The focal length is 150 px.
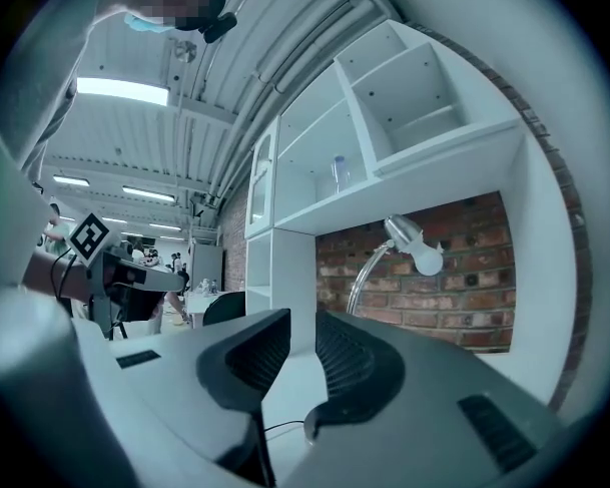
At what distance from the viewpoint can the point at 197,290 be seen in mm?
1584

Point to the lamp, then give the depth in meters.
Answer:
[410,248], 0.221 meters

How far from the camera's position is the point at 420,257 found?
220mm

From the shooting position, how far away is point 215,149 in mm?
1967

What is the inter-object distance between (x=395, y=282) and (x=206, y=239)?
366.1cm

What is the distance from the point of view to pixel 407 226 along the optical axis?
22.2 centimetres

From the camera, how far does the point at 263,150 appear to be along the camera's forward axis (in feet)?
2.54

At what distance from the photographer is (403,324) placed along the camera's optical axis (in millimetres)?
441

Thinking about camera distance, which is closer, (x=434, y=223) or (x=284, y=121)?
(x=434, y=223)

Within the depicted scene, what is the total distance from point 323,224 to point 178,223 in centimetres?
494.5

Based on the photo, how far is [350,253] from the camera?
64.7 centimetres

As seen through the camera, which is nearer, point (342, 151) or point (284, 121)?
point (342, 151)

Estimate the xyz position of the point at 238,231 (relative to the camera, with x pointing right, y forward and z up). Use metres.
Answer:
(-0.935, 2.034, 0.166)

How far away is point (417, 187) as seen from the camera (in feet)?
0.89

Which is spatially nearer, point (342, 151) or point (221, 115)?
point (342, 151)

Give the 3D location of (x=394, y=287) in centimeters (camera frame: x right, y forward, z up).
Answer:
(31.8, 48.8, -15.6)

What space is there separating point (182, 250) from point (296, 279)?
479.4 centimetres

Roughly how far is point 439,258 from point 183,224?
17.155 feet
